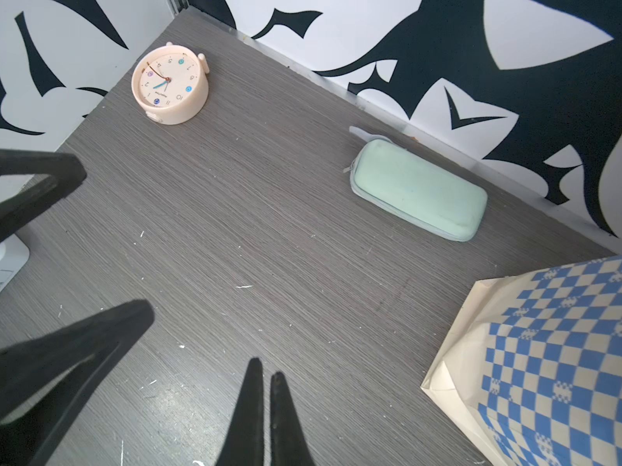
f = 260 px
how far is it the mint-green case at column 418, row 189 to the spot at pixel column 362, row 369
23.4 cm

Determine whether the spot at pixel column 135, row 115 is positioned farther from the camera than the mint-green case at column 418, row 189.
yes

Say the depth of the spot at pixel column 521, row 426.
22.2 cm

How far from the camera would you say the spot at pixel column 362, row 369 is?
35.0 cm

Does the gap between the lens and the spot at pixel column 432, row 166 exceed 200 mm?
yes

